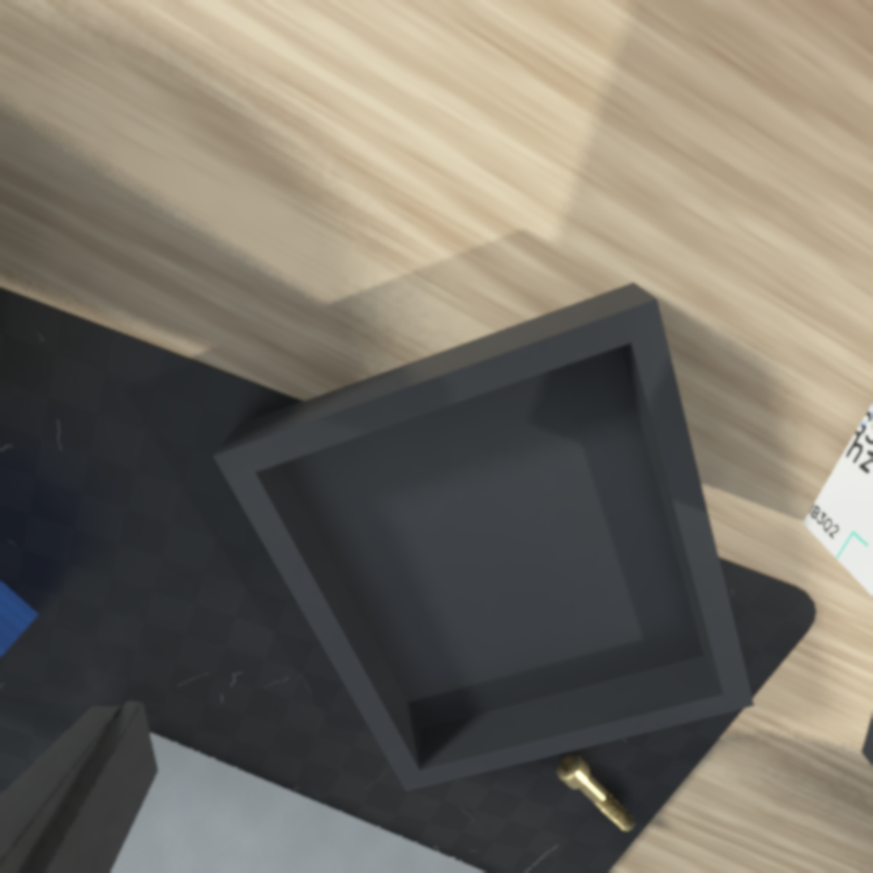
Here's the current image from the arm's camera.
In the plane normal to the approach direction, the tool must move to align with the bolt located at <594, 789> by 3.5 cm right and 8.6 cm down.
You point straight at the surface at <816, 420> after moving 7.4 cm right and 2.5 cm up.
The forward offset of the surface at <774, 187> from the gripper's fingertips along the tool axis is 5.9 cm.
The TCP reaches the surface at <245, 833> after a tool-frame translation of 6.2 cm left, 9.1 cm down and 5.5 cm forward.
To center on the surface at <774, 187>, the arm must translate right.
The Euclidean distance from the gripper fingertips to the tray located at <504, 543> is 6.2 cm.
